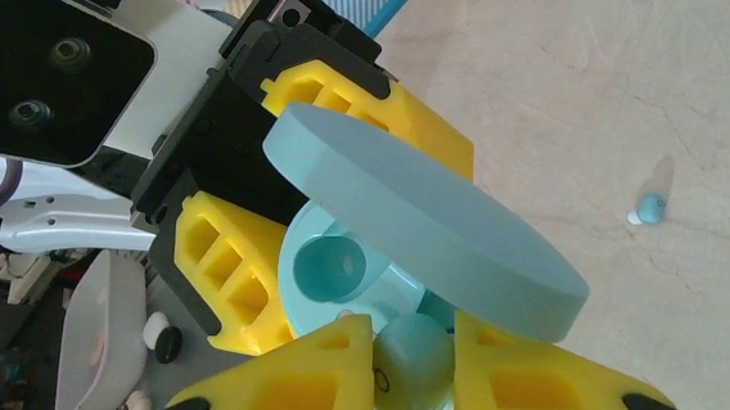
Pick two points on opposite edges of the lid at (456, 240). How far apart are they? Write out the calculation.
Actual span: about 5.2 cm
Edges: (280, 116), (572, 322)
Apparent span = sqrt((572 - 280)^2 + (322 - 116)^2) = 357 px
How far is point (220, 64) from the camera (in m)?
0.165
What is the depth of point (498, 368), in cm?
7.0
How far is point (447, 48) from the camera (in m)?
0.577
